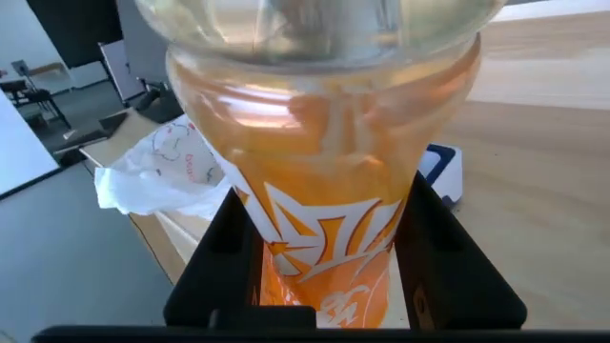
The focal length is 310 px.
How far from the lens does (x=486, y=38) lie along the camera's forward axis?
1.462 feet

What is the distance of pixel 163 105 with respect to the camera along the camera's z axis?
0.939m

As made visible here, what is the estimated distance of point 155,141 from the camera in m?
0.491

